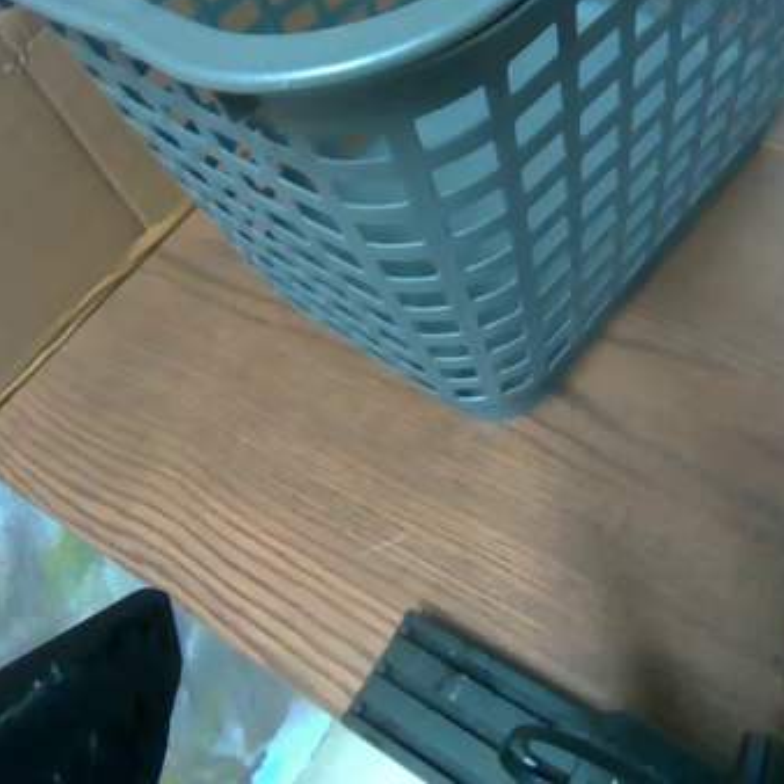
how far from the basket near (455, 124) are the gripper tips right now
a. 57.1cm b. 18.2cm c. 10.2cm d. 32.2cm
b.
